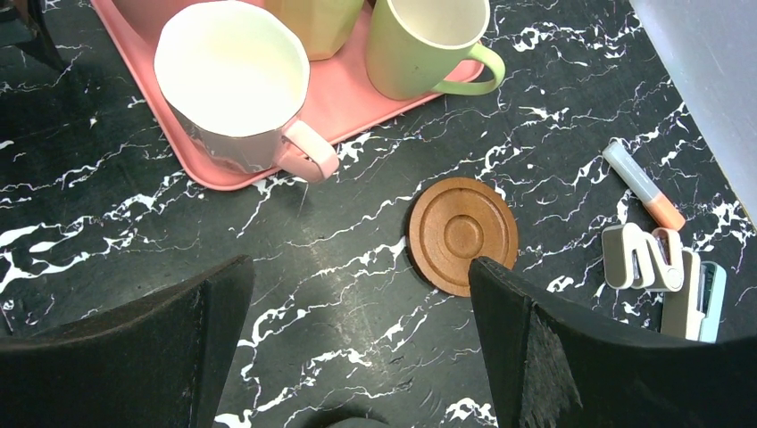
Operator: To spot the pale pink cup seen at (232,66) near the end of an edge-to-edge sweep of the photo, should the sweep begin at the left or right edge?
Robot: Right
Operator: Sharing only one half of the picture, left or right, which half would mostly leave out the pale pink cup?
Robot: Right
